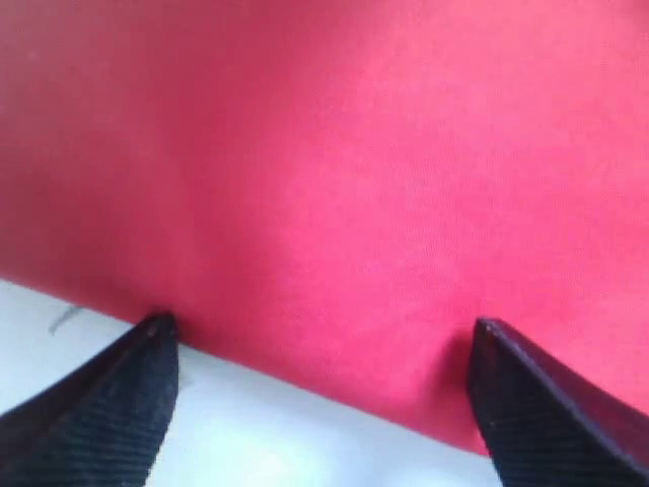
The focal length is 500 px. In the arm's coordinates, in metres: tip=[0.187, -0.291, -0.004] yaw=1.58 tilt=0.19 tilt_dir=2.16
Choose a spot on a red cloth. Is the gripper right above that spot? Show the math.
Red cloth: at (330, 180)
Going straight down, the gripper lands at: (328, 351)
Error right in the image ≈ 0.000 m
Error up in the image ≈ 0.041 m
Image right, in the arm's axes = (cos(yaw), sin(yaw)) = (cos(1.58), sin(1.58)) = (-0.009, 1.000)
Image up, in the arm's axes = (-sin(yaw), cos(yaw)) = (-1.000, -0.009)
Move = error right × image right + error up × image up = 0.000 × (-0.009, 1.000) + 0.041 × (-1.000, -0.009) = (-0.041, 0.000) m
Goal = tip + move = (0.187, -0.291) + (-0.041, 0.000) = (0.146, -0.291) m
Length of the move = √((-0.041)² + 0.000²) = 0.041 m
Lined up (within 0.02 m)? 0.041 ≥ 0.02, so no
